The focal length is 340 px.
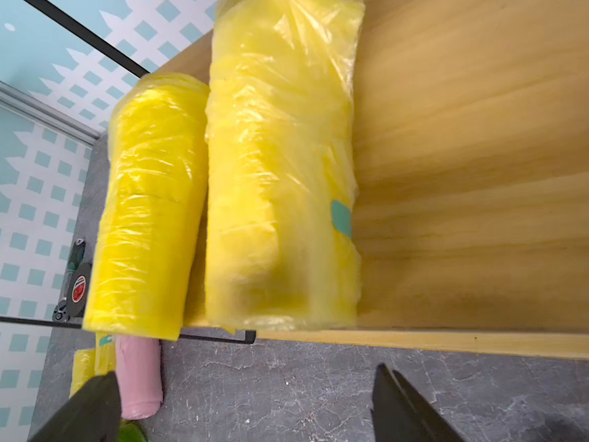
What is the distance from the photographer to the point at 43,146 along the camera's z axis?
695 millimetres

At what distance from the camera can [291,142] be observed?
119mm

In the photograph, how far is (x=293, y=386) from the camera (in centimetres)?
32.8

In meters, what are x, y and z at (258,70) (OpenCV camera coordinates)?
(-0.014, -0.052, 0.124)

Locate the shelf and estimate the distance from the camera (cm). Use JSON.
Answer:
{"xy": [528, 121], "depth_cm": 12.1}

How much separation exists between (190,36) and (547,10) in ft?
1.826

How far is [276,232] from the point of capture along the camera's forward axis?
0.109 meters

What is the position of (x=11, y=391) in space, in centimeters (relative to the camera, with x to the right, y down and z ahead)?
(-53.4, 30.0, 58.1)

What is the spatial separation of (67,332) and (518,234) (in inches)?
27.24

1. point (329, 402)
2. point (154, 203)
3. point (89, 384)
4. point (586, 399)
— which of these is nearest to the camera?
point (89, 384)

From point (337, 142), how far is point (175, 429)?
0.391m

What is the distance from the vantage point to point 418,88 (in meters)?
0.144

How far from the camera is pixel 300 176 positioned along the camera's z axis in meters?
0.116

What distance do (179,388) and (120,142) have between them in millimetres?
326

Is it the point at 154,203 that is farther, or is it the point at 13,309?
the point at 13,309

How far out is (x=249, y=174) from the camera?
11.6cm

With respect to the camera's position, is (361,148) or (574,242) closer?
(574,242)

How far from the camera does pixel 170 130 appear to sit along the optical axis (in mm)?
168
